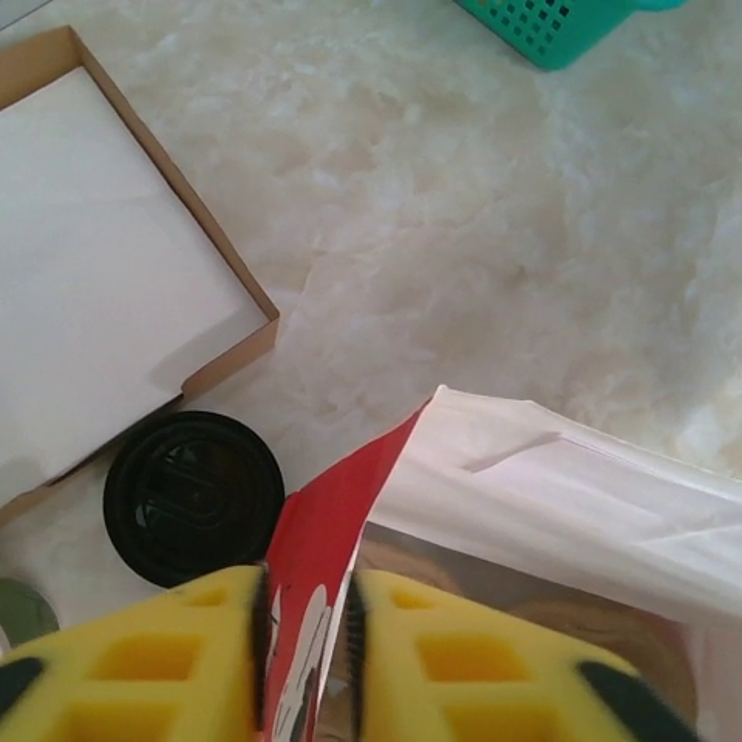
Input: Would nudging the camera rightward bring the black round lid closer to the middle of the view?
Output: no
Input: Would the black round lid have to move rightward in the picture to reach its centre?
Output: yes
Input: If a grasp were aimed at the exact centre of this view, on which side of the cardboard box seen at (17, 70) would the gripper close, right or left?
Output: right
